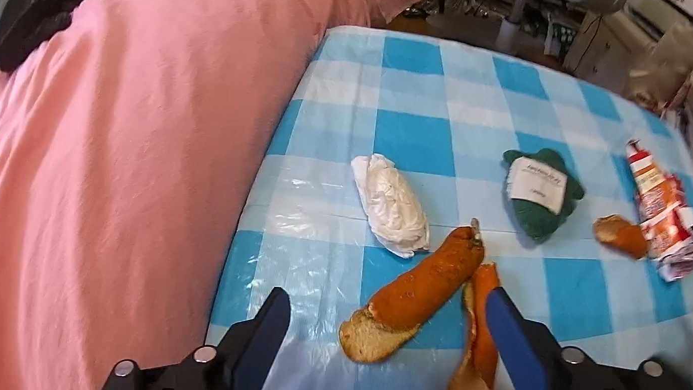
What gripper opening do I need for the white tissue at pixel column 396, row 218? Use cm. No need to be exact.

Around 3 centimeters

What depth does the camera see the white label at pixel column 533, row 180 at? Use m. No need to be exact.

Around 0.18 meters

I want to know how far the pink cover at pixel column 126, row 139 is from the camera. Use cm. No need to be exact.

Around 13 centimeters

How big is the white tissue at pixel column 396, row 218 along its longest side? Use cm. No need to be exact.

Around 6 centimeters

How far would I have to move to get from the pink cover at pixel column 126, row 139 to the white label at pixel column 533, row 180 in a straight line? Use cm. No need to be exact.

Around 25 centimeters

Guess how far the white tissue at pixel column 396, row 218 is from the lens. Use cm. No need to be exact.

Around 16 centimeters

